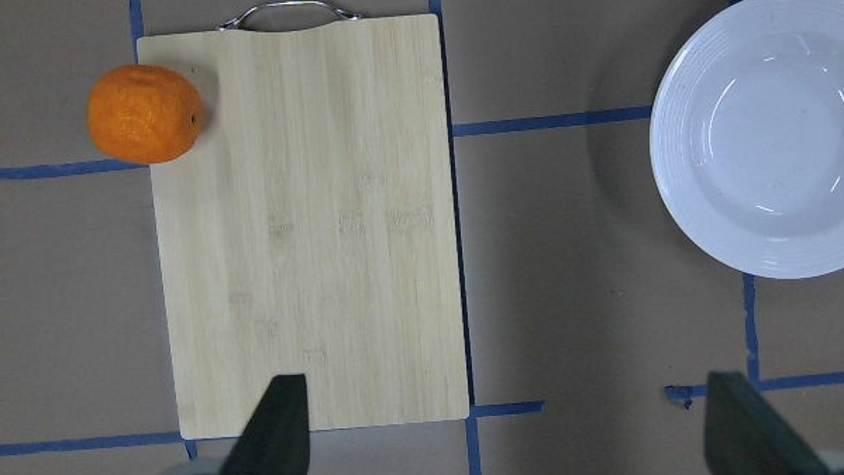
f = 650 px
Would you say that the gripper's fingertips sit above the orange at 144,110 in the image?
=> no
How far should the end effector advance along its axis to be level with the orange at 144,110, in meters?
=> ~0.301 m
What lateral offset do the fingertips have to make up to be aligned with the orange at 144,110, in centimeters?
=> 22.6 cm to the left
